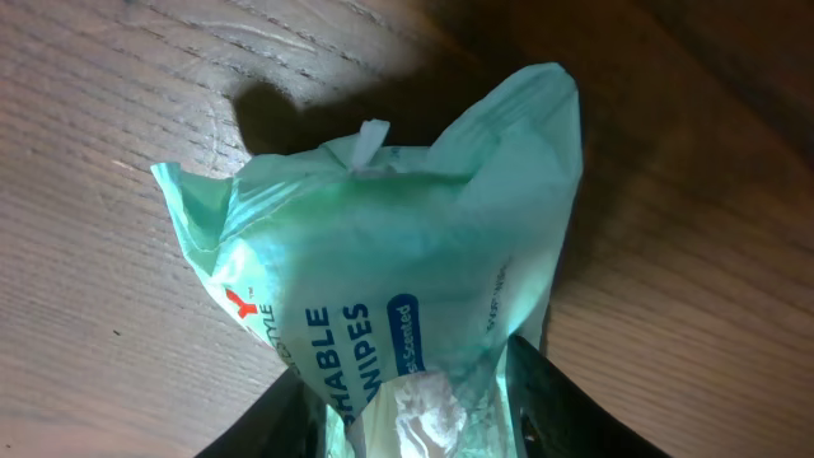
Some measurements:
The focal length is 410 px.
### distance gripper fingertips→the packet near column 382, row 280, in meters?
Around 0.037m

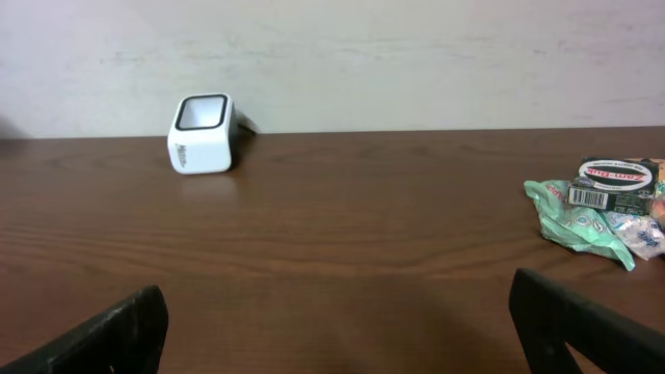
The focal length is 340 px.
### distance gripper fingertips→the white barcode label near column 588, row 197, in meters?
Around 0.351m

